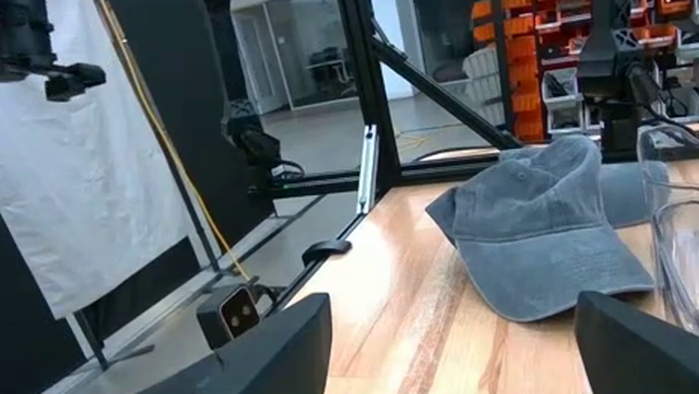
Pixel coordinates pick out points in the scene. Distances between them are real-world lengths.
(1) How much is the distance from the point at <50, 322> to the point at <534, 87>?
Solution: approximately 2.64 metres
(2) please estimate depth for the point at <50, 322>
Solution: approximately 2.26 metres
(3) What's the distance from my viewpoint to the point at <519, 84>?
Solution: approximately 2.76 metres
